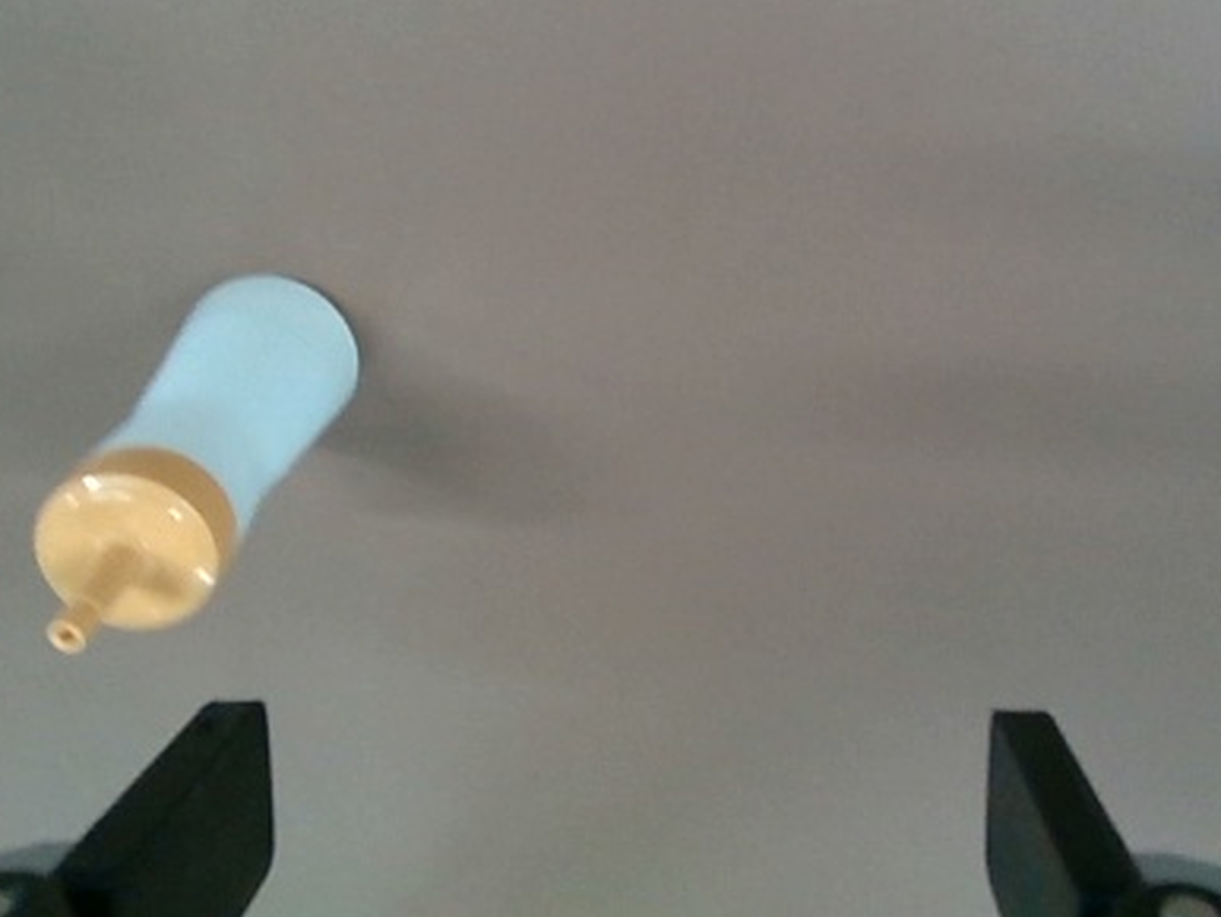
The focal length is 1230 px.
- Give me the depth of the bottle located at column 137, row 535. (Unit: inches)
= 14.0
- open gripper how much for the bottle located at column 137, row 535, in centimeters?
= 5.2
